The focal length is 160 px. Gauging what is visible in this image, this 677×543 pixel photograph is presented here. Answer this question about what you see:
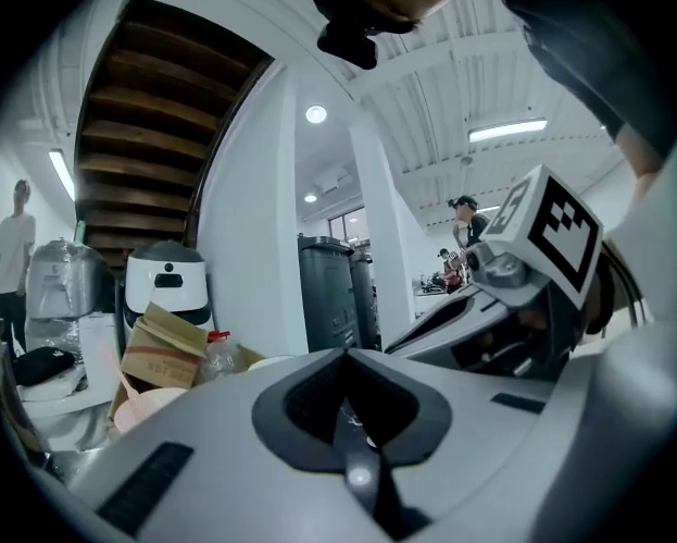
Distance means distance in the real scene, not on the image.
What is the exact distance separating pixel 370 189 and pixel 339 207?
4.627 m

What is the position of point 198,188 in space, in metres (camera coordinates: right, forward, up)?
(-1.286, 1.141, 0.759)

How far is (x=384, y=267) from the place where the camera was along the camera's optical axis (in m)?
1.217

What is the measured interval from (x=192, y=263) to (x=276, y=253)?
2.314ft

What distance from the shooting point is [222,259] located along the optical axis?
93.3 cm

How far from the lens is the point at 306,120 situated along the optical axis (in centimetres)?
267.0

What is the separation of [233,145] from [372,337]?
2123 millimetres

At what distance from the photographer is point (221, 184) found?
108.5 centimetres

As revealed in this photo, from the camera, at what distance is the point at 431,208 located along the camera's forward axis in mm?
3917

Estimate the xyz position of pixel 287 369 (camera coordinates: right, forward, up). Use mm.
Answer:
(-27, 79, -53)

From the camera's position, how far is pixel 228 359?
0.599 m

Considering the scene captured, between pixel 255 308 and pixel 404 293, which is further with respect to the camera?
pixel 404 293

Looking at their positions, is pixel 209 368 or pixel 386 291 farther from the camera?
pixel 386 291

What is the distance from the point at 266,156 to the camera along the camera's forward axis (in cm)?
64.8

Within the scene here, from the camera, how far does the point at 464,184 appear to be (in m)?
2.795

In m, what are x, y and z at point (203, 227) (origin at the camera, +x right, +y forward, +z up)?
(-1.377, 1.376, 0.445)

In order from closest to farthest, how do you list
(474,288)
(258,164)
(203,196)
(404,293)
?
(474,288) → (258,164) → (404,293) → (203,196)

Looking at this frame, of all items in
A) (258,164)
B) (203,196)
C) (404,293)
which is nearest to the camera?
(258,164)

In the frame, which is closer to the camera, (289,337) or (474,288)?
(474,288)

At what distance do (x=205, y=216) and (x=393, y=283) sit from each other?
6.099 feet

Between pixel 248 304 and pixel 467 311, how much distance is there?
0.787 metres

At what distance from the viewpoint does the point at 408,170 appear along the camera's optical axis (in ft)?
8.070

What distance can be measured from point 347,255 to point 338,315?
46.2 cm
